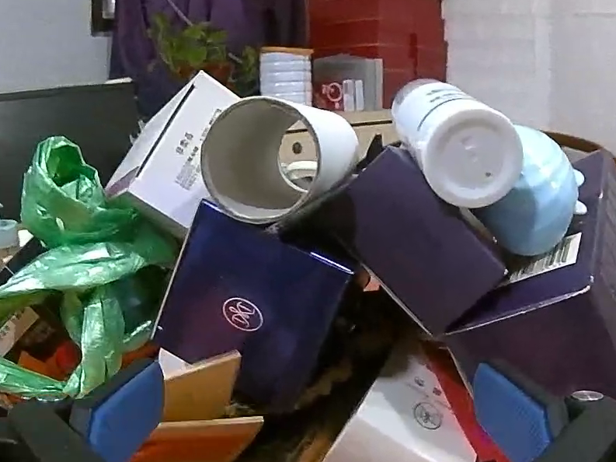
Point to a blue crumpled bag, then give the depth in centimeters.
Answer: Not in view.
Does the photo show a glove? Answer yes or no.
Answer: No.
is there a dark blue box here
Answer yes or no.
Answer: Yes.
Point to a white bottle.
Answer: <461, 151>
